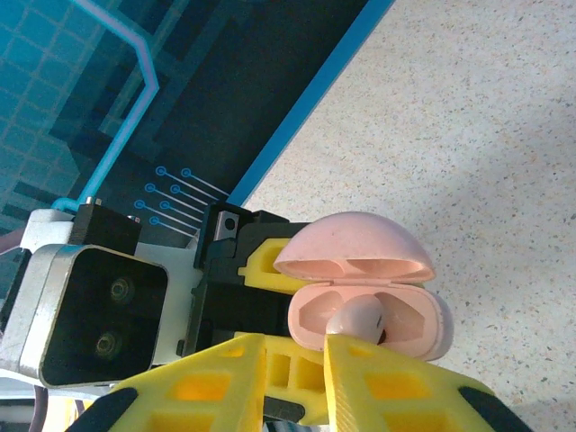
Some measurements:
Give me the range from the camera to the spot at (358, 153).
I'd say 46.6 centimeters.
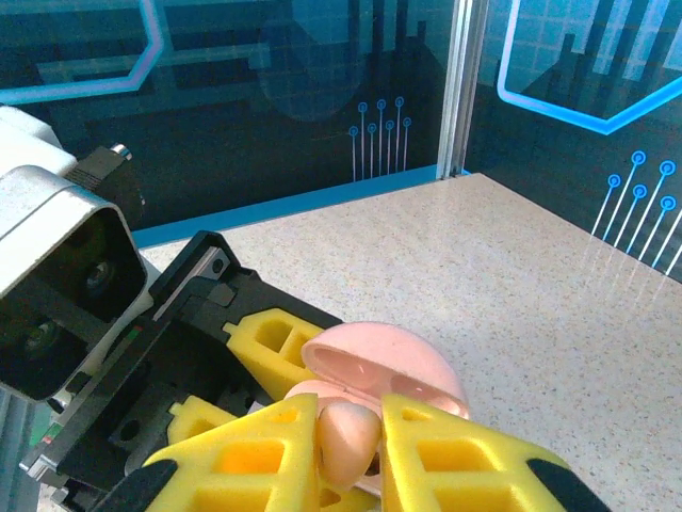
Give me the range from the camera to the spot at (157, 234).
I'd say 67.1 centimeters.
